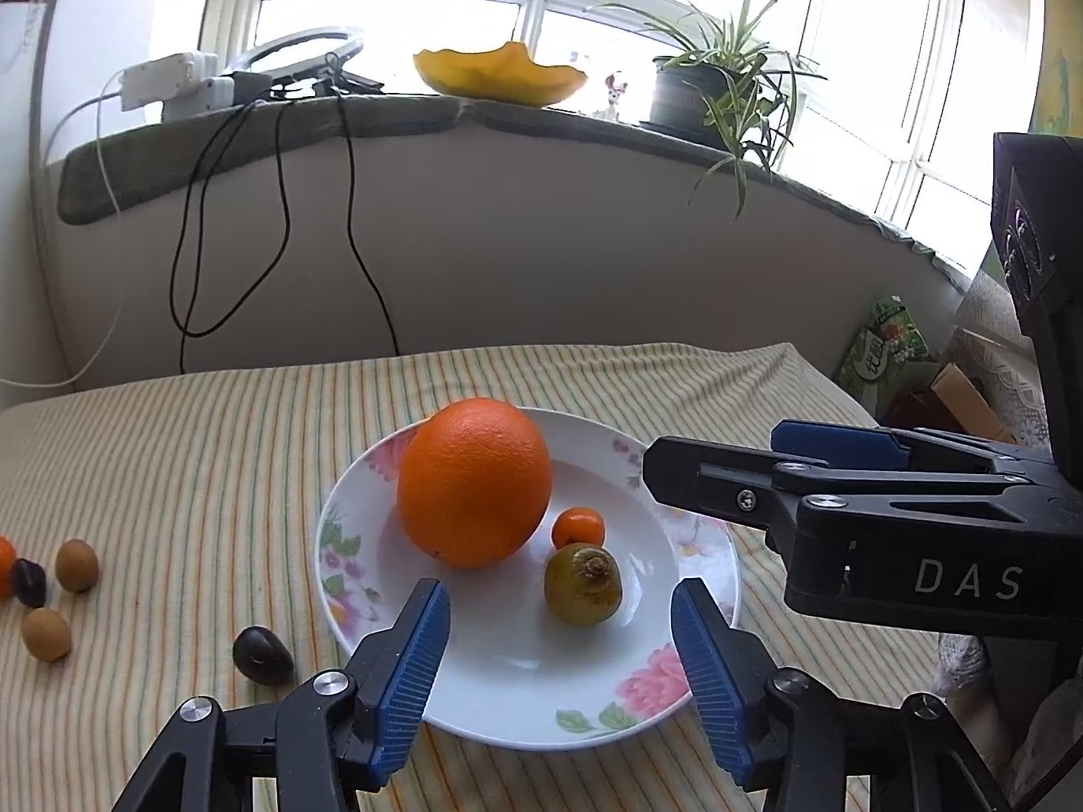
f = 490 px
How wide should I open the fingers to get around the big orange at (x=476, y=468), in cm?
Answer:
6.0 centimetres
